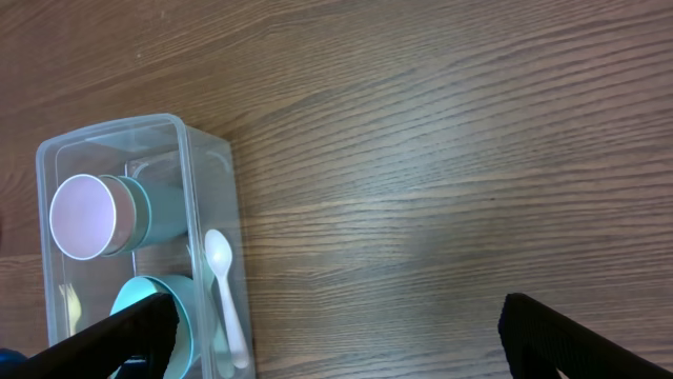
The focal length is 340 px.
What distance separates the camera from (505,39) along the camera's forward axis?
32.3cm

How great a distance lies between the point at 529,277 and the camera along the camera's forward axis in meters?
0.31

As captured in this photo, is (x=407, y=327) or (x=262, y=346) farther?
(x=262, y=346)

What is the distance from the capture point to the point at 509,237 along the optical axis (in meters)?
0.32

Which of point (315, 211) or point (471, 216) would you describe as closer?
point (471, 216)

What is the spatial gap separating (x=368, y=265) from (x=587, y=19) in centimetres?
30.6

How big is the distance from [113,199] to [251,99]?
180 millimetres

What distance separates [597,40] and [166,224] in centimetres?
44.5

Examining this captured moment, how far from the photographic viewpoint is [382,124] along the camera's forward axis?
1.161 feet

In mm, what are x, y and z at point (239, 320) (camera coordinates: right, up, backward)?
(-107, -150, -386)

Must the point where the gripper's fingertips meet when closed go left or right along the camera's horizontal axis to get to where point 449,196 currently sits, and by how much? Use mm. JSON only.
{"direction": "right", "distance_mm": 114}

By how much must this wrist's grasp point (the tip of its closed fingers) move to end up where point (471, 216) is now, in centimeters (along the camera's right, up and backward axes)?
(13.3, 0.8, -23.3)

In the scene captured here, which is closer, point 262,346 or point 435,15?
point 435,15

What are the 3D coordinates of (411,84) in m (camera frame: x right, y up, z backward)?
(0.079, 0.105, -0.346)

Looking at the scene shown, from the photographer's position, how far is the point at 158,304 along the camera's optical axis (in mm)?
86

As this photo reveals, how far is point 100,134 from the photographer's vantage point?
34.1 centimetres

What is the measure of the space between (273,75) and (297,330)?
286 mm

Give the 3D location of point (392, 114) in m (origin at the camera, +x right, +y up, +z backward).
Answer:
(0.061, 0.076, -0.351)

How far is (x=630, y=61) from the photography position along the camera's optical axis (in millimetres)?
295

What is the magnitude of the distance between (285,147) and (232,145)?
0.221ft

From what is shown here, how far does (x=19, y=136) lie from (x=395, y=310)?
1.922 ft

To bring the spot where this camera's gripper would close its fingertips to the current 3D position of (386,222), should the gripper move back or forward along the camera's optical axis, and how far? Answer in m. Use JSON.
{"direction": "forward", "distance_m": 0.256}

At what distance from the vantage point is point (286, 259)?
38.1 cm

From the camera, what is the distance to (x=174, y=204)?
14.27 inches

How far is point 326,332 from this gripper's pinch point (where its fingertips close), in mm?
297
